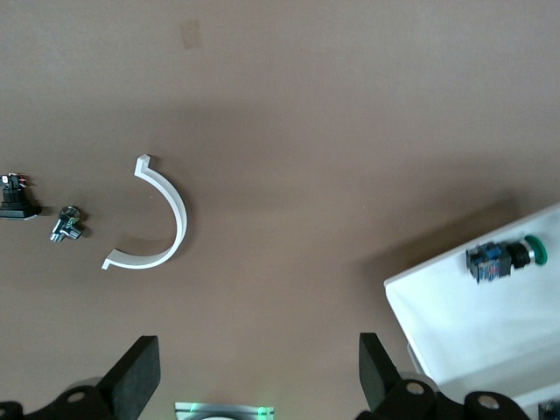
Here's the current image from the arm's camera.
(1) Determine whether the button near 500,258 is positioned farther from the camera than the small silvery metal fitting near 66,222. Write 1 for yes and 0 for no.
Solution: 0
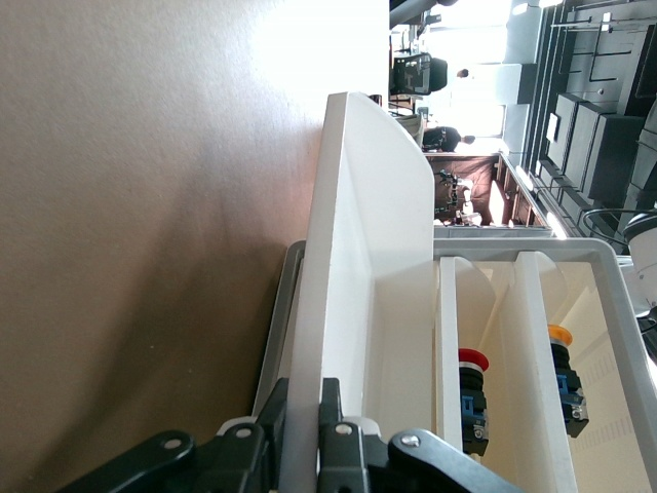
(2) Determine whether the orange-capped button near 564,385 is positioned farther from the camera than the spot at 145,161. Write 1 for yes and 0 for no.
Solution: 1
